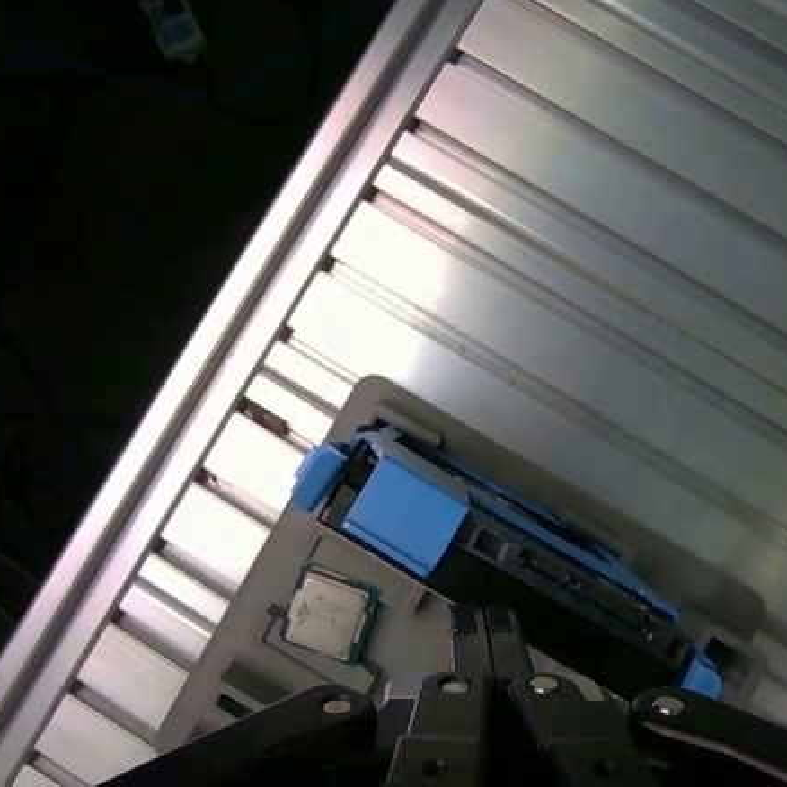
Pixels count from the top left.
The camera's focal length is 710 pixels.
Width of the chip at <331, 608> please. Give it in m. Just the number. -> 0.035
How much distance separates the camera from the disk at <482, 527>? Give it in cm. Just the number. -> 18.4
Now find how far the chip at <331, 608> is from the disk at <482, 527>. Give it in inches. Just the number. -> 6.3
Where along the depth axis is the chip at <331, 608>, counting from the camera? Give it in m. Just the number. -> 0.317
